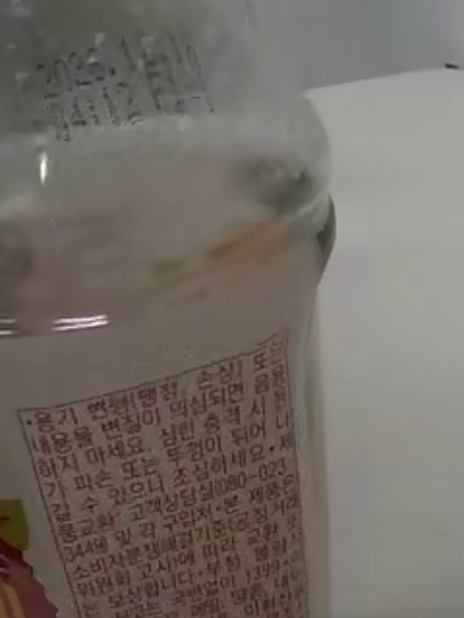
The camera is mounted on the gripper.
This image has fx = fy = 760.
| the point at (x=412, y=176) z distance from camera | 21 inches |
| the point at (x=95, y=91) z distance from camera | 3 inches |
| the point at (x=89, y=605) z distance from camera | 4 inches |
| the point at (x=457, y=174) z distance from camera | 21 inches |
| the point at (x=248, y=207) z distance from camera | 3 inches |
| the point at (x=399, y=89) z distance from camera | 31 inches |
